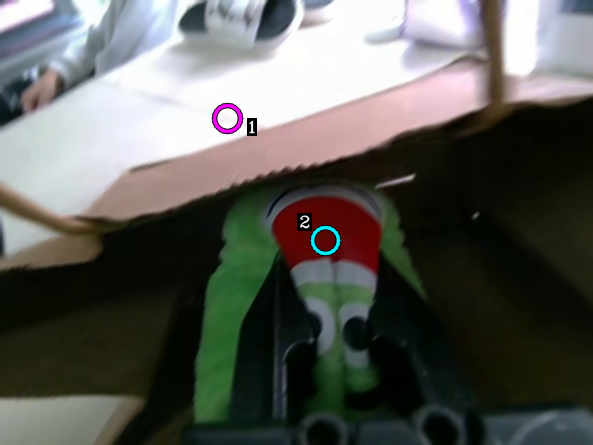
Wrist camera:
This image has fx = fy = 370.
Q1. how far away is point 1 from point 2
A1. 32.5 centimetres

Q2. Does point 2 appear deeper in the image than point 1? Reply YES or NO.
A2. NO

